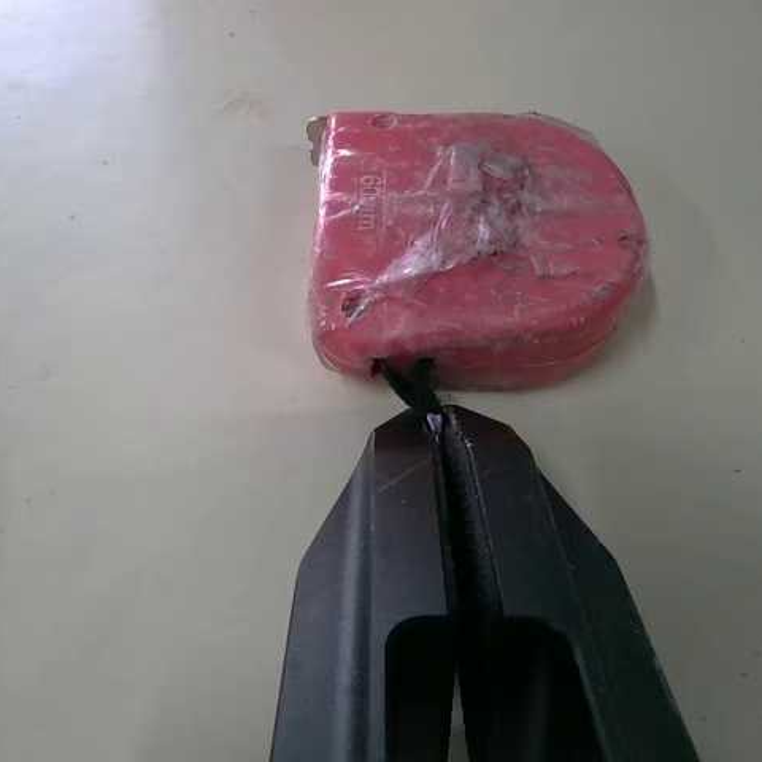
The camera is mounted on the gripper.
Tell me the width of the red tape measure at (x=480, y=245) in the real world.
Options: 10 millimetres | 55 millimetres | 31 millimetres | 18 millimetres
55 millimetres
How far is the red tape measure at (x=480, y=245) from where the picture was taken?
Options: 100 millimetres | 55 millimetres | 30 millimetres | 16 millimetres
100 millimetres
